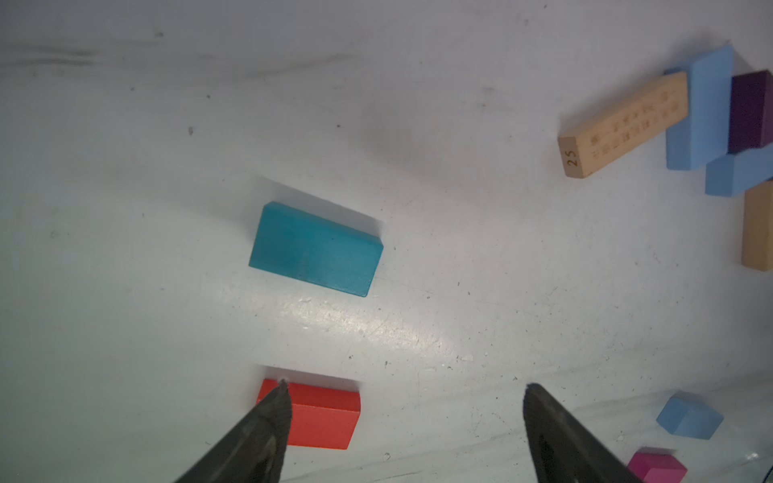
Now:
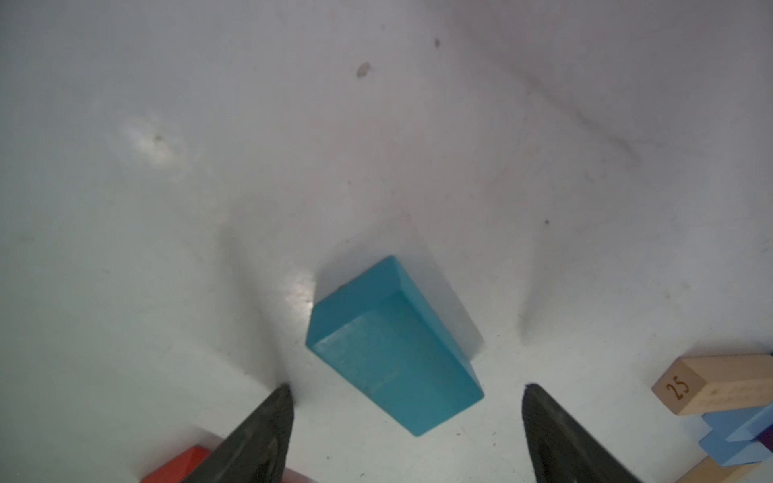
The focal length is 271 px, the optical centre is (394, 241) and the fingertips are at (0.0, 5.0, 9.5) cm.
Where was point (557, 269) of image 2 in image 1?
[375, 144]
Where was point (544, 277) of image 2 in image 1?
[371, 155]
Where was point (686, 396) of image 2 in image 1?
[577, 159]
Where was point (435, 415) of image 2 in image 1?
[362, 275]
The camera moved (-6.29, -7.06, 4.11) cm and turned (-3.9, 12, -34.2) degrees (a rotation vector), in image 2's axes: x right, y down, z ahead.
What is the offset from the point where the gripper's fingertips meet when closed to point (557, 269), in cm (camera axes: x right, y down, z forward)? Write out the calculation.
Match in image 1: (375, 144)
Lens distortion: small
Corrected for the turn = (375, 144) rotated by (3.9, -12, 34.2) degrees = (385, 112)
Disparity in x = 385 - 557 = -172 px
Pixels from centre = 385 - 394 = -9 px
Depth = (focal length · move right - pixels from centre · move ahead) / disparity = (271 · (-6.29) - (-9) · 4.11) / (-172) = (-1704.59 - (-36.99)) / (-172) = -1667.6 / (-172) = 9.7 cm
Right of the camera = (x - centre x) · depth / focal length = (557 - 394) · 9.7 / 271 = 5.8 cm
Down from the camera = (y - centre y) · depth / focal length = (269 - 241) · 9.7 / 271 = 1.0 cm
Offset = (right, down, depth) - fingertips = (5.8, 1.0, 9.7) - (0.0, 5.0, 9.5) = (5.8, -4.0, 0.2) cm
Is that point where the fingertips would close? no
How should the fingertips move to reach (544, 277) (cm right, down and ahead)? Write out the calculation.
Match in image 1: (371, 155)
Lens distortion: small
Corrected for the turn = (371, 155) rotated by (3.9, -12, 34.2) degrees = (376, 119)
Disparity in x = 376 - 544 = -168 px
Pixels from centre = 376 - 394 = -18 px
Depth = (focal length · move right - pixels from centre · move ahead) / disparity = (271 · (-6.29) - (-18) · 4.11) / (-168) = (-1704.59 - (-73.98)) / (-168) = -1630.61 / (-168) = 9.7 cm
Right of the camera = (x - centre x) · depth / focal length = (544 - 394) · 9.7 / 271 = 5.4 cm
Down from the camera = (y - centre y) · depth / focal length = (277 - 241) · 9.7 / 271 = 1.3 cm
Offset = (right, down, depth) - fingertips = (5.4, 1.3, 9.7) - (0.0, 5.0, 9.5) = (5.4, -3.7, 0.2) cm
Is that point where the fingertips would close? no
